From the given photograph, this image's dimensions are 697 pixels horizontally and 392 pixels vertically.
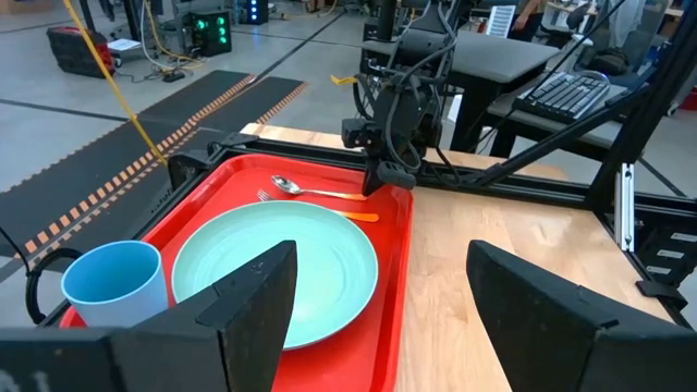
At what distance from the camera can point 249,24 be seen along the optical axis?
5.546 metres

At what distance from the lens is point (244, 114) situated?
2.903 metres

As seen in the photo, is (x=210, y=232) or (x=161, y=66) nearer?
(x=210, y=232)

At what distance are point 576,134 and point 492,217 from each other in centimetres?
19.4

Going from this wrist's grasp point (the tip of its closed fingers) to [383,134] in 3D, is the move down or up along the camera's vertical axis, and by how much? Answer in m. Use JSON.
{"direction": "up", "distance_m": 0.115}

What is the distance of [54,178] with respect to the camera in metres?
2.002

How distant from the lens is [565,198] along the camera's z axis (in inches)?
25.95

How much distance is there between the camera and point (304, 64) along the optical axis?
4189 mm

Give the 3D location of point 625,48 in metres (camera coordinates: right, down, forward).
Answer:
(2.523, -1.394, 3.215)

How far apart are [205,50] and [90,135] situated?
2.228m

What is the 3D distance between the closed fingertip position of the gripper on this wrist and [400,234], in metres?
0.429

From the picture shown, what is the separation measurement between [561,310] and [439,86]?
47.1 centimetres

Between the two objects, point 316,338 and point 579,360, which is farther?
point 316,338

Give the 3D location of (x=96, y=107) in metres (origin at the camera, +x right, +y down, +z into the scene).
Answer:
(-2.053, -0.745, 2.812)

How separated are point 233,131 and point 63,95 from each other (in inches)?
64.18

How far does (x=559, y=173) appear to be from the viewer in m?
0.748

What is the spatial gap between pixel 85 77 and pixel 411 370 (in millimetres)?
4160

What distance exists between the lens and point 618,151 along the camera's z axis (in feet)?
1.962

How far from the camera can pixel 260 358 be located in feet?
0.250

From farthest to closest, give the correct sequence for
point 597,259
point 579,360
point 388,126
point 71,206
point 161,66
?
point 161,66, point 71,206, point 597,259, point 388,126, point 579,360

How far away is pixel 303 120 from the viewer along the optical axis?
288.6 cm

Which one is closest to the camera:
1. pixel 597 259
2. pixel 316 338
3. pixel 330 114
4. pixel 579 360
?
pixel 579 360

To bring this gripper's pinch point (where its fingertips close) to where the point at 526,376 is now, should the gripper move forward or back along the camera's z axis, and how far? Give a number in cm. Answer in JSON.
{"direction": "back", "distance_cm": 3.2}

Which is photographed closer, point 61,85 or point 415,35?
point 415,35

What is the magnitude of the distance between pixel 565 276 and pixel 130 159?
2.459 meters

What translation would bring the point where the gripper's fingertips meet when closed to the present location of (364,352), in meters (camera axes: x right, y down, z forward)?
(0.004, 0.147, 0.275)

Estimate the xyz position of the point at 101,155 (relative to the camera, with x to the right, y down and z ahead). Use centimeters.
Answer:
(-160.0, -28.6, 224.0)
